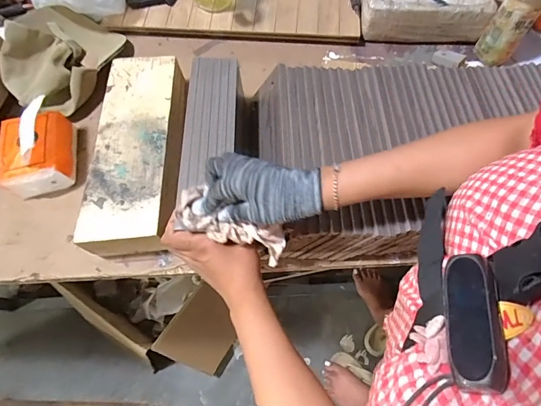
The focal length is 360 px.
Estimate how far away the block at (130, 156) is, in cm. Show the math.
Opposite edges: (160, 56), (115, 256)
Physical size ≈ 33.5 cm
Size in the image = √((160 - 115)² + (256 - 56)²) = 205 px
Depth = focal length · physical size / size in the image = 360 · 33.5 / 205 = 58.8 cm
